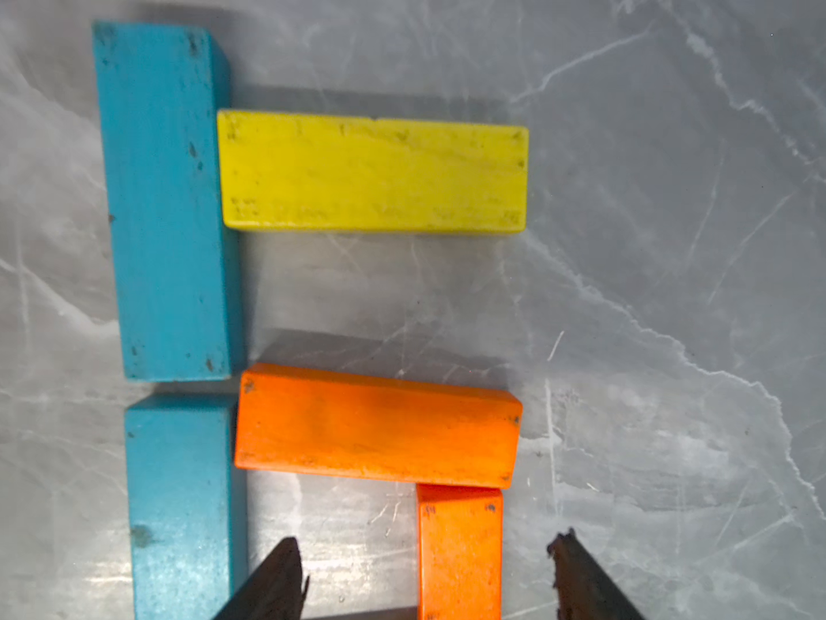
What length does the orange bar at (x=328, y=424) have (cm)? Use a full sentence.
The length of the orange bar at (x=328, y=424) is about 9.0 centimetres.

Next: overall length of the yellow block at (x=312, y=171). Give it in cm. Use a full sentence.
The length of the yellow block at (x=312, y=171) is about 8.9 centimetres.

